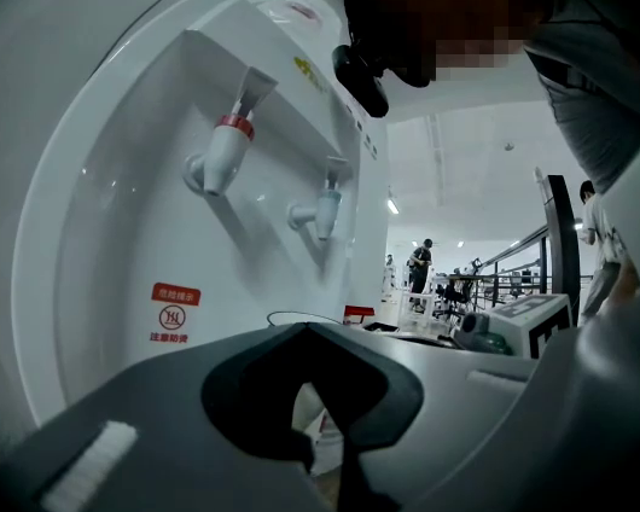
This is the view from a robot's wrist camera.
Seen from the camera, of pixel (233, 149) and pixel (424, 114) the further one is pixel (424, 114).
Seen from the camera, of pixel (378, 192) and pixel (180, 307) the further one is pixel (378, 192).
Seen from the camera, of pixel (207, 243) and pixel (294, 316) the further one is pixel (294, 316).
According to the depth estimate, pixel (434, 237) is 4.68 m from the camera.
